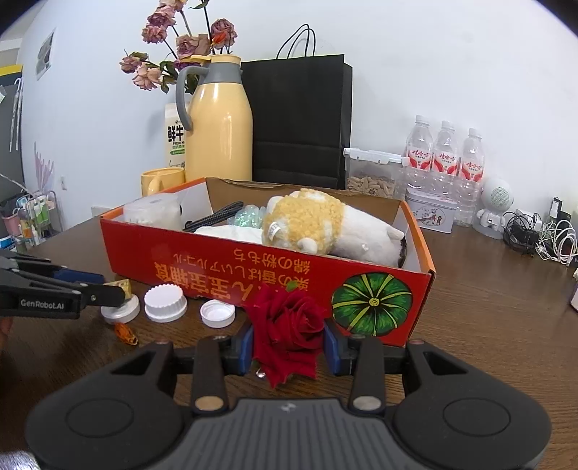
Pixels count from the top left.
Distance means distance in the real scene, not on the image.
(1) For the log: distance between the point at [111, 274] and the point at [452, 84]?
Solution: 0.742 m
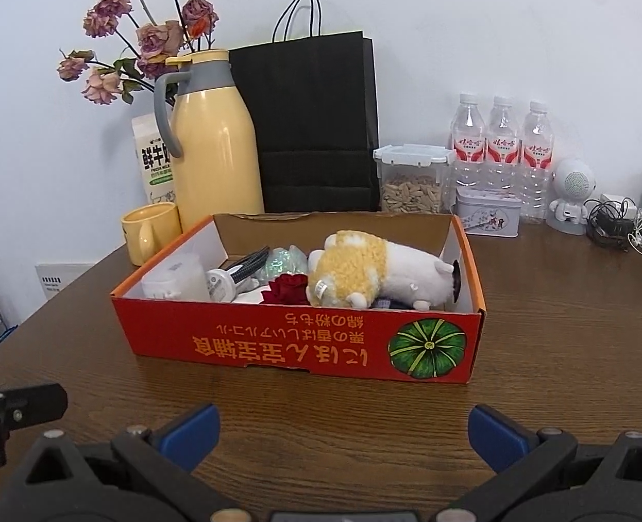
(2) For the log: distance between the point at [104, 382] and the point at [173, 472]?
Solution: 0.322 m
